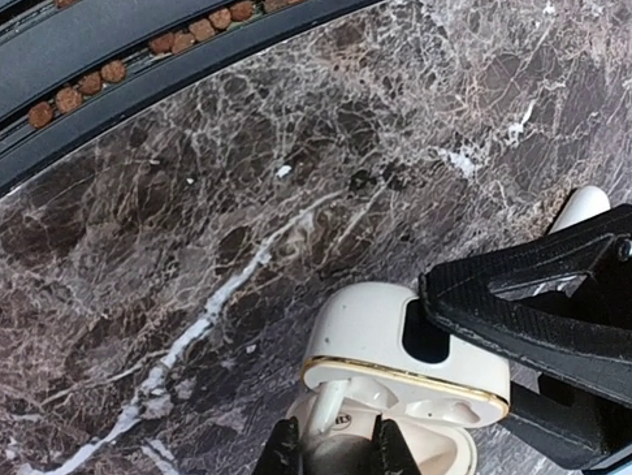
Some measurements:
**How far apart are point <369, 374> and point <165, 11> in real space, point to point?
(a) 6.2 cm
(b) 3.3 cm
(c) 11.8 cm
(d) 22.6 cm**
(c) 11.8 cm

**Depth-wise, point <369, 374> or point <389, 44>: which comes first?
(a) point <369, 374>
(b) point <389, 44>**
(a) point <369, 374>

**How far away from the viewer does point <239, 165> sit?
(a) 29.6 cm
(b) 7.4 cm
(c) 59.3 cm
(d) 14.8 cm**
(d) 14.8 cm

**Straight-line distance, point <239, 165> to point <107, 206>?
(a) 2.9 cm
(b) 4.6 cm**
(b) 4.6 cm

